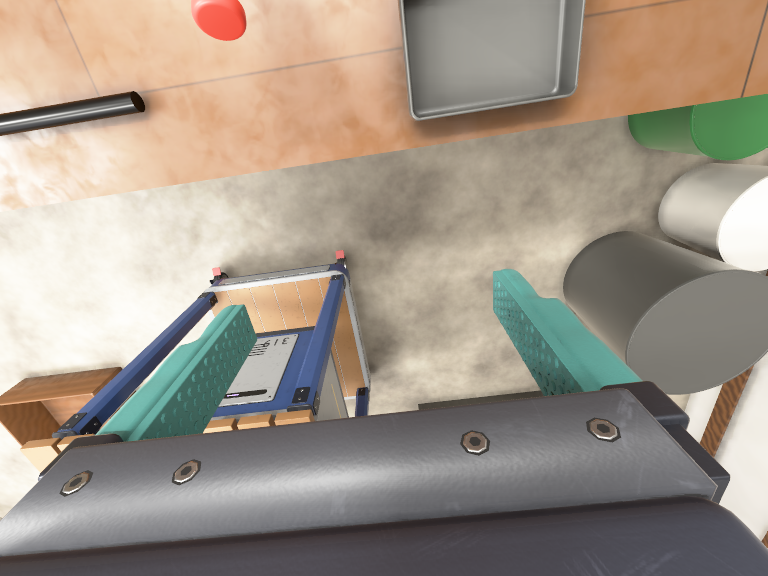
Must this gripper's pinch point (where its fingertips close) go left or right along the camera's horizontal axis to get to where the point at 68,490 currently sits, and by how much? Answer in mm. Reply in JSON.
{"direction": "left", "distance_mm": 49}

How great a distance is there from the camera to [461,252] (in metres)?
1.35

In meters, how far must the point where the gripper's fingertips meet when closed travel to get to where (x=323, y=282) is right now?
1.10

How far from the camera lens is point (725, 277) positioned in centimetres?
91.4

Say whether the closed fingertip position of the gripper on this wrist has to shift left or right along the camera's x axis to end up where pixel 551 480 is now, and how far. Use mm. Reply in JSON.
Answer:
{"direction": "right", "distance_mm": 31}

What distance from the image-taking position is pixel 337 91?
1.292 feet

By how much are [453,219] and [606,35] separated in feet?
3.02

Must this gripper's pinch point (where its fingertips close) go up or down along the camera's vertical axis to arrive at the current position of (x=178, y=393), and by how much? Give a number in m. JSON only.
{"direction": "down", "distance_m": 0.024}

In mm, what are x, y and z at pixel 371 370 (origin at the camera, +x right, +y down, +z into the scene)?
(-60, 399, 1615)

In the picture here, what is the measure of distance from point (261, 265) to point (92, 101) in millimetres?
1014

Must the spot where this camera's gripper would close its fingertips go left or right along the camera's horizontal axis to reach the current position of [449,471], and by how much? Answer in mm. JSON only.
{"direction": "right", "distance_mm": 17}

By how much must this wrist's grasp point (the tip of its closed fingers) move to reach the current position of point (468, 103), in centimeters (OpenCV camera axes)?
(10.7, -22.8, 24.5)

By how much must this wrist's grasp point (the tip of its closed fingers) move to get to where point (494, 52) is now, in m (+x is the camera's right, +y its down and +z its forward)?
(0.131, -0.273, 0.223)

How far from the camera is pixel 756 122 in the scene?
2.953ft

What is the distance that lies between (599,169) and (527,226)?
1.007 ft

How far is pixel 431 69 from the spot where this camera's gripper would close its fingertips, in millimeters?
351

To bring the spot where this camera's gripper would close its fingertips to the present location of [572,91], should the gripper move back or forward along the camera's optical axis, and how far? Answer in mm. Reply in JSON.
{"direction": "forward", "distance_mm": 208}

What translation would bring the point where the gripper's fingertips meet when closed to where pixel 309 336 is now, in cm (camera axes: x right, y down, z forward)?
(-19.5, 12.2, 75.0)

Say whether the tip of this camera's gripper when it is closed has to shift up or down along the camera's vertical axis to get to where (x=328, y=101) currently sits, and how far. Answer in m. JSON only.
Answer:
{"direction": "up", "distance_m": 0.231}

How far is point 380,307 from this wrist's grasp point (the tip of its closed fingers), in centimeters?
131.2
